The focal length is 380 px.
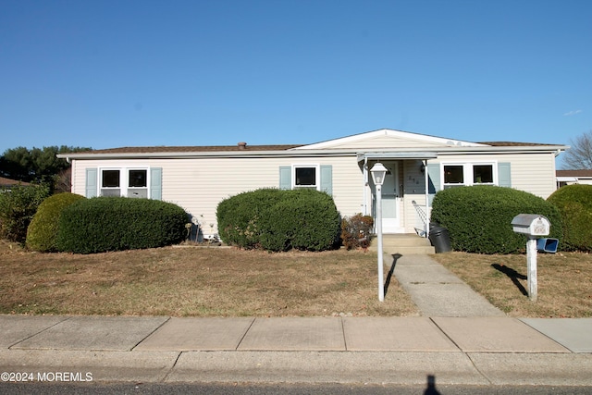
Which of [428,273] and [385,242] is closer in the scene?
[428,273]

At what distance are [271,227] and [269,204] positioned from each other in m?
0.68

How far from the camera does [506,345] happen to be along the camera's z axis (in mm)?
4605

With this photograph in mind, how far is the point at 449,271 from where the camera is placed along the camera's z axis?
851 cm

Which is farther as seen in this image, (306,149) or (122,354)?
(306,149)

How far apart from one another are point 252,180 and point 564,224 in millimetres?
9284

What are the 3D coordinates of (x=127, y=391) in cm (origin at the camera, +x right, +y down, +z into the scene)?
(-163, 188, 371)

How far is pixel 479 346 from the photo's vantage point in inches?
181

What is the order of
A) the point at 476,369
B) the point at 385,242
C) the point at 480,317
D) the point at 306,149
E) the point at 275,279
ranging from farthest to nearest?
the point at 306,149 → the point at 385,242 → the point at 275,279 → the point at 480,317 → the point at 476,369

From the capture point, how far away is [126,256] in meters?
10.1

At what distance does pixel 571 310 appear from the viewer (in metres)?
5.88

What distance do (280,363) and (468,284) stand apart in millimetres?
4776

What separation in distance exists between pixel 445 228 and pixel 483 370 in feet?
23.2

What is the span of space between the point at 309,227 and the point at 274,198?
4.50ft

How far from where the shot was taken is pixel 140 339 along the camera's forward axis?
15.9ft

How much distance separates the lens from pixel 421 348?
451 cm

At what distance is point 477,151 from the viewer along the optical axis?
1263 cm

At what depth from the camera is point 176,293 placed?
6887mm

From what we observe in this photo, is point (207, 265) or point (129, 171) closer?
point (207, 265)

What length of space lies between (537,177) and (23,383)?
46.1 feet

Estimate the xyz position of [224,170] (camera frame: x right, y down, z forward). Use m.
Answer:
(-2.49, -0.93, 13.36)

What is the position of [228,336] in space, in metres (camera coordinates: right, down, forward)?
(-0.86, 1.78, 4.94)

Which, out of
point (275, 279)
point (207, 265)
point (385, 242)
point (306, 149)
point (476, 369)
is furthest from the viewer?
point (306, 149)
